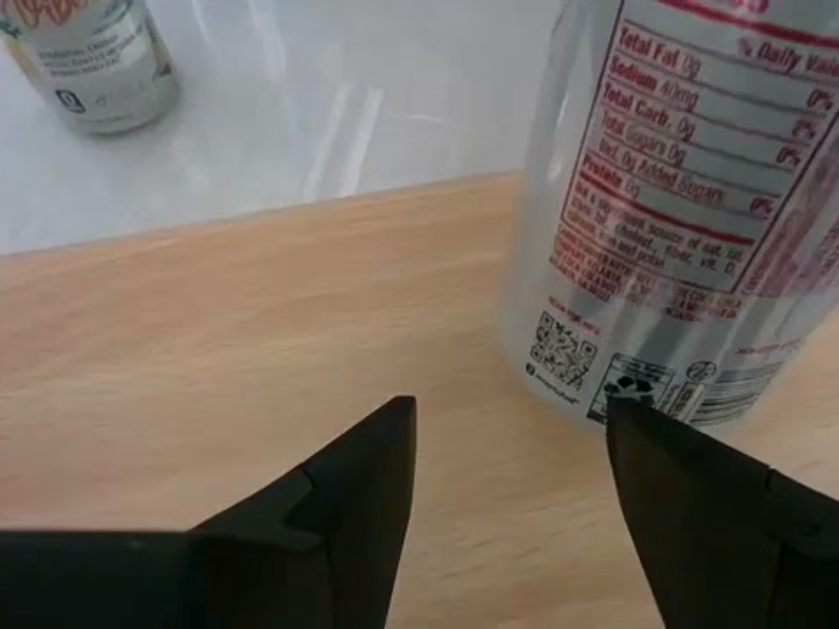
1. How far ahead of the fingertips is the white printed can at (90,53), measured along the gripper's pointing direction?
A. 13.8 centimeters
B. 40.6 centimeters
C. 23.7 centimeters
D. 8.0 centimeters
A. 13.8 centimeters
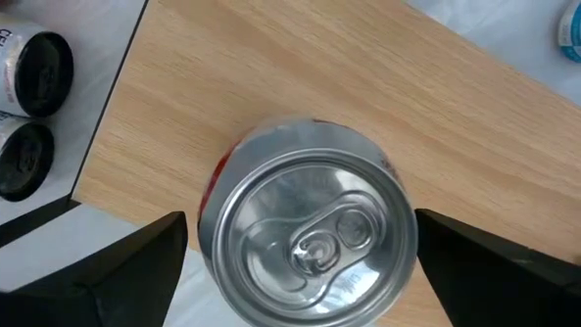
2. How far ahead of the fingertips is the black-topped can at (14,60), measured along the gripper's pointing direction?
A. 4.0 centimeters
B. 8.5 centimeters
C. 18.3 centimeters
B. 8.5 centimeters
